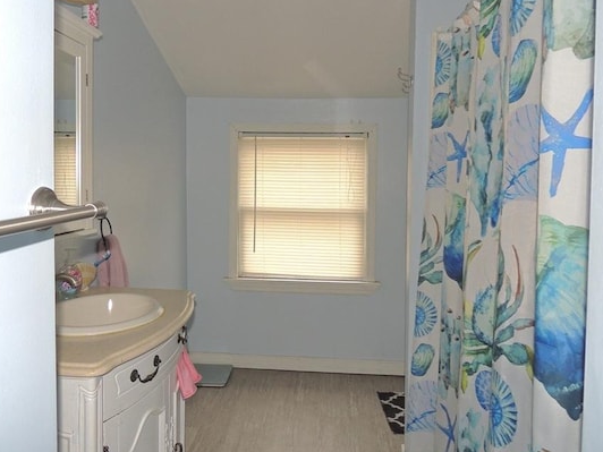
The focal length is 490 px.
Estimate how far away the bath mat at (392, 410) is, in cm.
300.2
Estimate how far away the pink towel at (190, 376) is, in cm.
179.3
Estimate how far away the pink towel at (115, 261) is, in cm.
221.5
